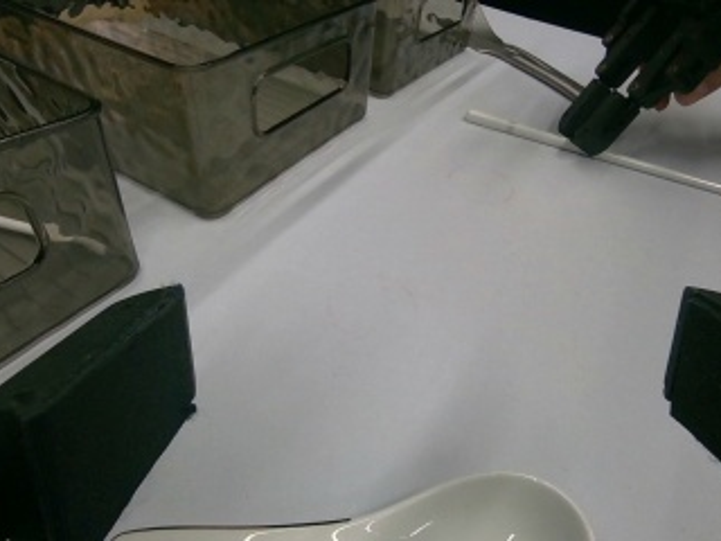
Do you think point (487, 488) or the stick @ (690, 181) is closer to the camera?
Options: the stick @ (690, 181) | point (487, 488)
point (487, 488)
